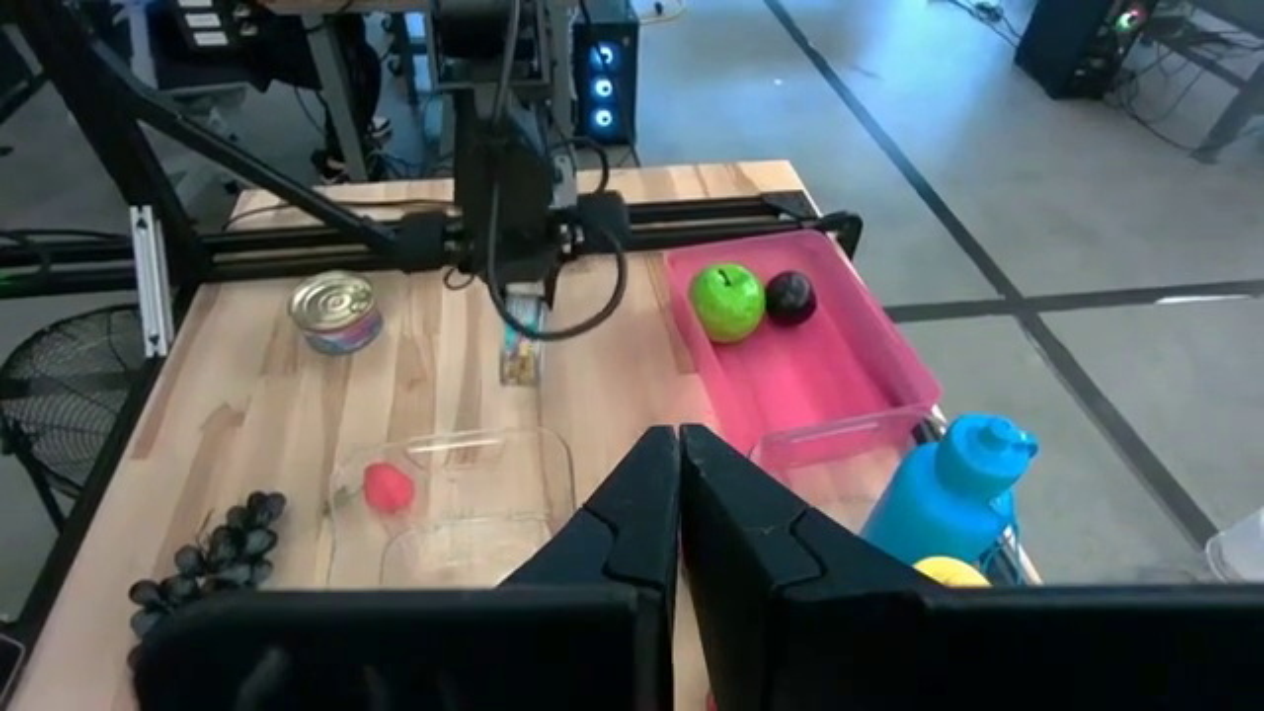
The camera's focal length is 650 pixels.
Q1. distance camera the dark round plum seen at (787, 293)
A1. 67.9cm.

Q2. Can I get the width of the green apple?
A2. 7.3cm.

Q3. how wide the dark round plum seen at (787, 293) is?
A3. 4.9cm.

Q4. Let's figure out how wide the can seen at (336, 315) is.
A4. 7.6cm.

